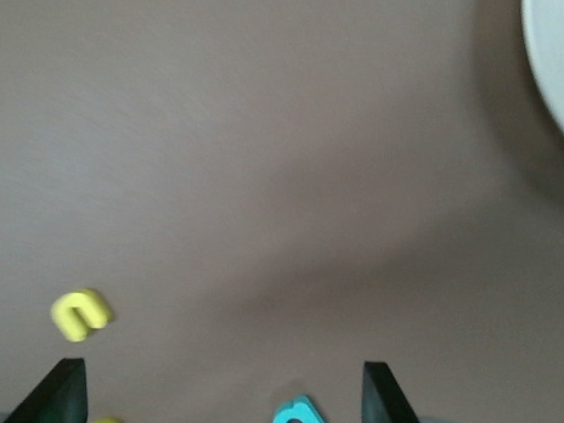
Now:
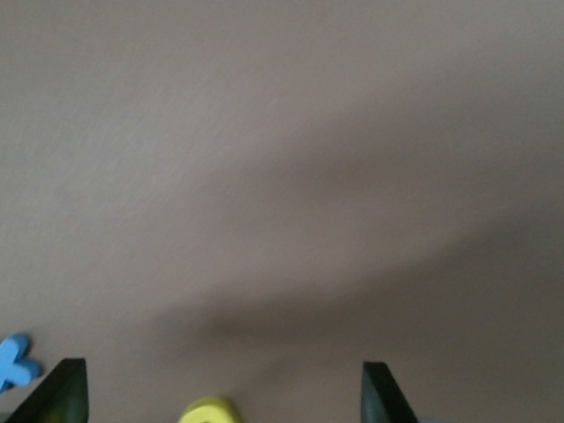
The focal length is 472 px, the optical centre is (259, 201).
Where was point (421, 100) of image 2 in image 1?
[204, 24]
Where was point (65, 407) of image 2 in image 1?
on the gripper
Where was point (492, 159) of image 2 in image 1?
[267, 63]
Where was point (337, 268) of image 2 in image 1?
[161, 168]
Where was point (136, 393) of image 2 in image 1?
[23, 294]
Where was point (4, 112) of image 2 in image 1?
out of view
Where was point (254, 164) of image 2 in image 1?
[85, 94]
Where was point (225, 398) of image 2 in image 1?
[92, 288]
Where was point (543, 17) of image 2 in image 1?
out of view
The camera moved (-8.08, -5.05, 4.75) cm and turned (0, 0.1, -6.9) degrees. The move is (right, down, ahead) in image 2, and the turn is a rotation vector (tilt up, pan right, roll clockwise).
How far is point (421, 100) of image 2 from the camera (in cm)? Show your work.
In image 1: (204, 24)
Lens distortion: small
With the camera's turn undone = (204, 24) rotated by (0, -0.1, 6.9) degrees = (225, 19)
Shift in x = 225 - 421 = -196 px
Pixels from centre = 225 - 259 = -34 px
Depth = (focal length * move right - pixels from centre * move ahead) / shift = (472 * (-8.08) - (-34) * 4.75) / (-196) = (-3813.76 - (-161.5)) / (-196) = -3652.26 / (-196) = 18.6 cm
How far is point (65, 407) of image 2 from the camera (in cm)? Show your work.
In image 1: it moves with the camera, so can't triangulate
Depth: about 13.3 cm
